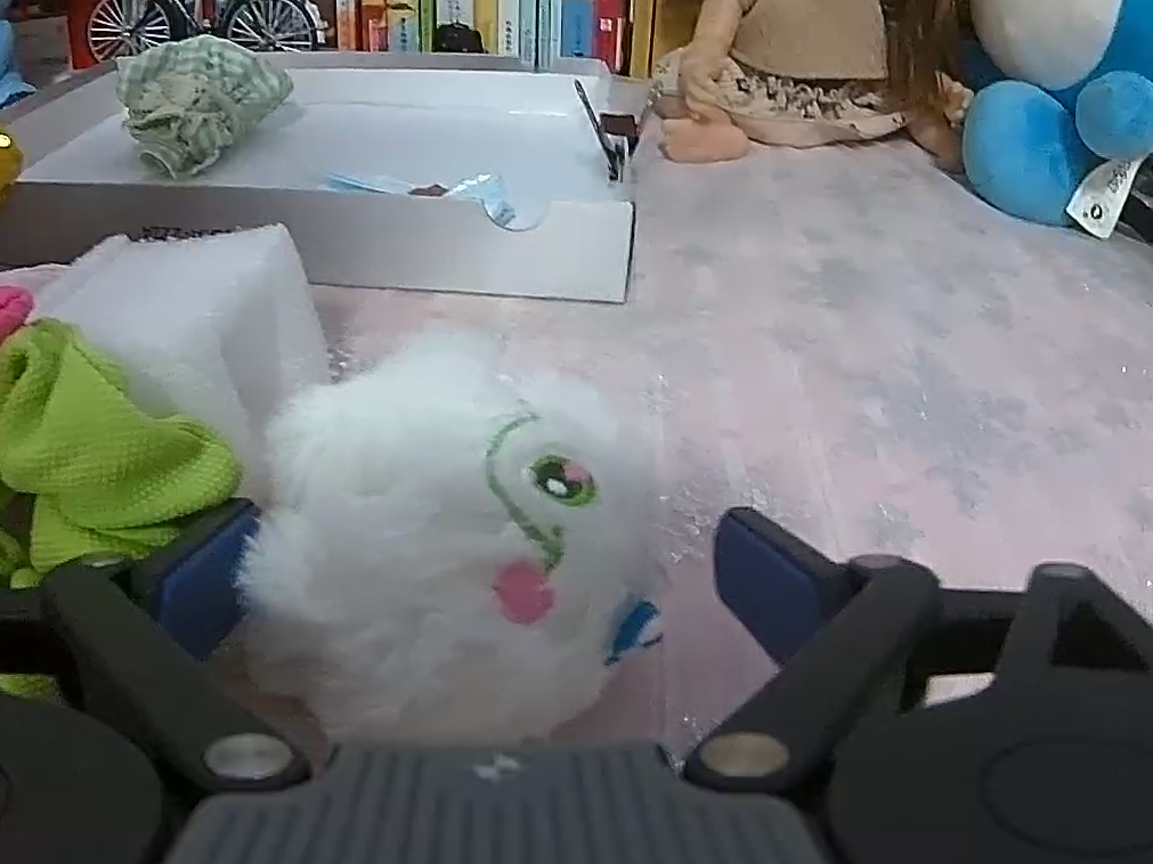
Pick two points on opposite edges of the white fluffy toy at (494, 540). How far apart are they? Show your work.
Real span ≈ 5.9 cm
Edges: (254, 540), (644, 540)
Span in the image = 644 - 254 = 390 px
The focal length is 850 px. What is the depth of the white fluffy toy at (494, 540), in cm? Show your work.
Distance = focal length × real span / span in the image = 850 × 5.9 / 390 = 12.9 cm
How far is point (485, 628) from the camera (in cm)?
11.6
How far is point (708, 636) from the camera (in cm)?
16.1
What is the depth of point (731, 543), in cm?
11.9
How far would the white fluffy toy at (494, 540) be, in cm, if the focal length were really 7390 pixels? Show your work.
Distance = focal length × real span / span in the image = 7390 × 5.9 / 390 = 111.8 cm
